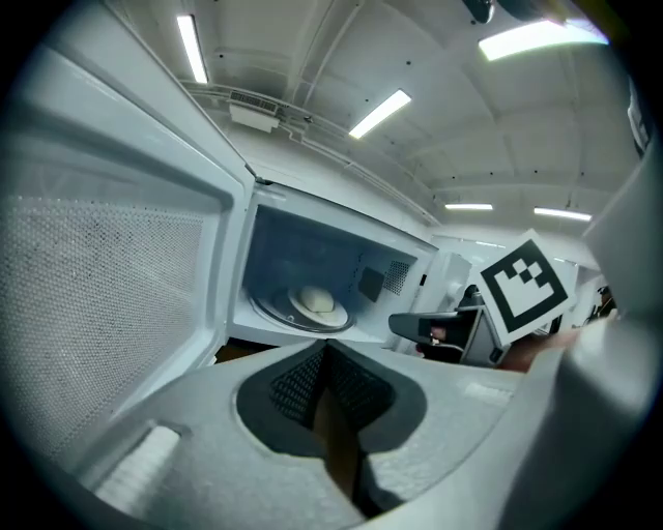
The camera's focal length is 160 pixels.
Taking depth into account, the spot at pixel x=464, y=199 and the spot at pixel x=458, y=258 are 5.65 meters apart.
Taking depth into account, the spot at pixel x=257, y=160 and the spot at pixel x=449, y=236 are 5.83 meters apart.
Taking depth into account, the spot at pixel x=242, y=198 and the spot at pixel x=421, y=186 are 5.03 meters apart.
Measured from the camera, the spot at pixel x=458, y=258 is 0.25 meters away.
